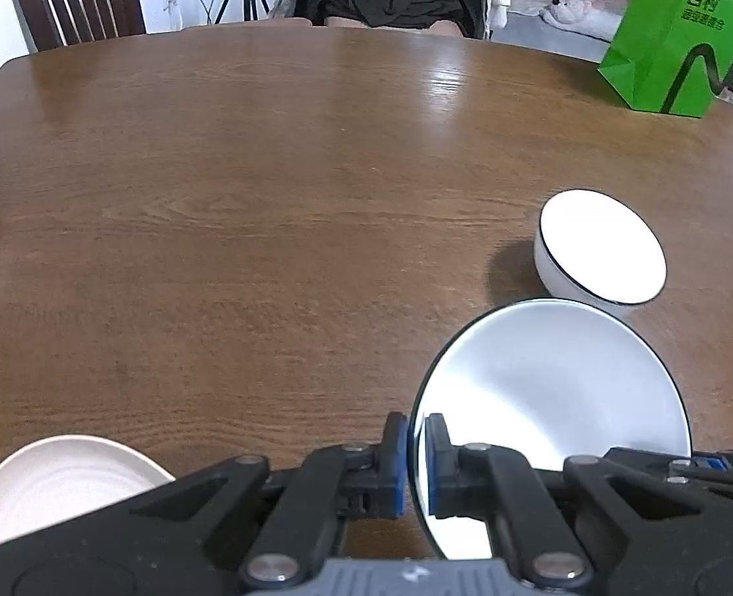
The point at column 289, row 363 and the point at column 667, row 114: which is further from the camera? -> The point at column 667, row 114
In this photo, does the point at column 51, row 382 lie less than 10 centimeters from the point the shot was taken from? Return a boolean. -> False
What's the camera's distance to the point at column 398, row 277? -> 39.7 centimeters
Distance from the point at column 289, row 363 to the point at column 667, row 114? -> 66.1 centimeters
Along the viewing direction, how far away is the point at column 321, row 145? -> 47.5 centimeters
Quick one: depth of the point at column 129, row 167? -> 44.1 centimeters
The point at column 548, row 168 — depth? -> 49.2 centimeters
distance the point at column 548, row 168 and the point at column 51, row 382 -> 51.7 centimeters
